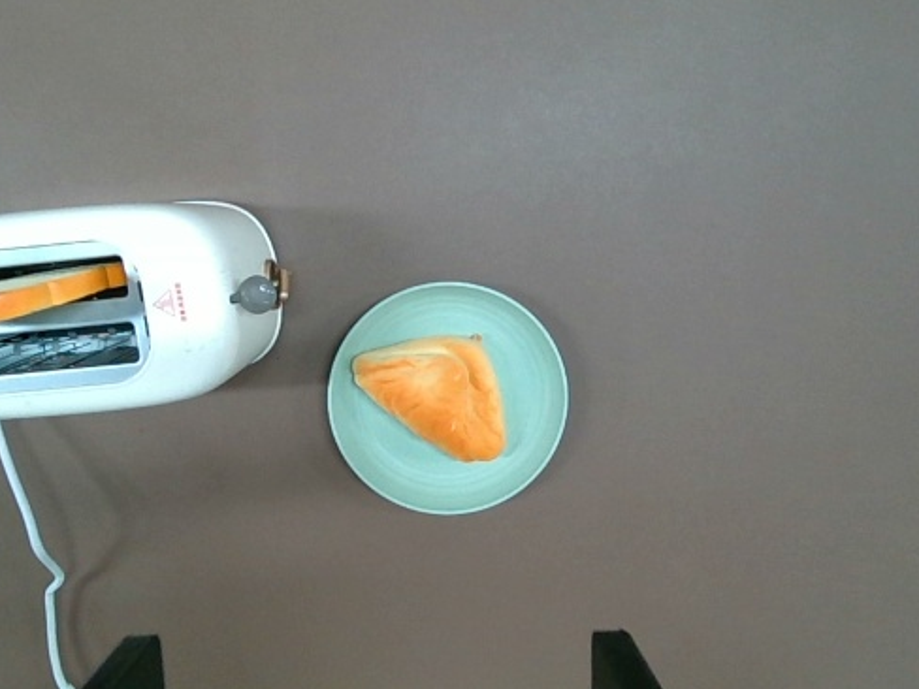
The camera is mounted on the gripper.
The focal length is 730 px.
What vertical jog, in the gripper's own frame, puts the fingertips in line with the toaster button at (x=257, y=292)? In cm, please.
It's 6.8 cm up.

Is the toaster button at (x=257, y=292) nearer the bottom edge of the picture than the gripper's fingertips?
No.

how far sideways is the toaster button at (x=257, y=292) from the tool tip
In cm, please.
Close to 10.2 cm to the left.

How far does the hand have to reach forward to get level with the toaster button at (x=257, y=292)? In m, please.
0.318 m in the pointing direction.

